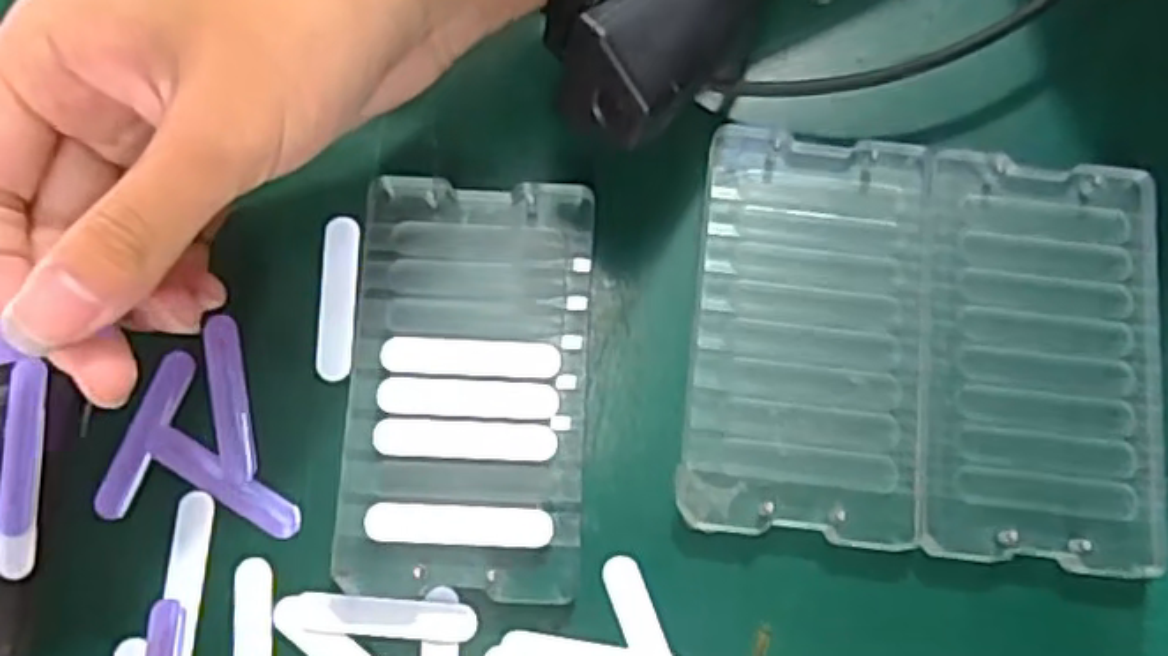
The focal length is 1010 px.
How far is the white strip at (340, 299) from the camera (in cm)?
30.9
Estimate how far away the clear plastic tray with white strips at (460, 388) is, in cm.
29.7
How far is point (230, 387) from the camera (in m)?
0.298
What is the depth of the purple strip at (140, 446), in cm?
29.5
